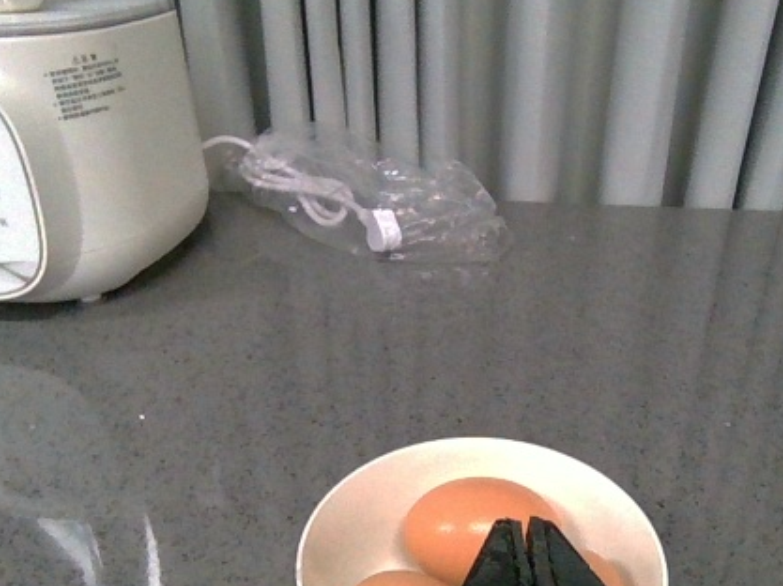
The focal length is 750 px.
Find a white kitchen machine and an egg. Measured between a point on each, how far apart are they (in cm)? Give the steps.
White kitchen machine: at (25, 158), depth ≈ 40.1 cm
Egg: at (447, 524), depth ≈ 26.2 cm
Offset across the image ≈ 28.4 cm
Depth offset = 40.1 - 26.2 = 13.9 cm
Total distance = sqrt(offset across the image^2 + depth offset^2) = sqrt(28.4^2 + 13.9^2) = 31.6 cm
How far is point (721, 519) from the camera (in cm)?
32.3
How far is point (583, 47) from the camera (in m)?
0.636
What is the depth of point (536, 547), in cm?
9.2
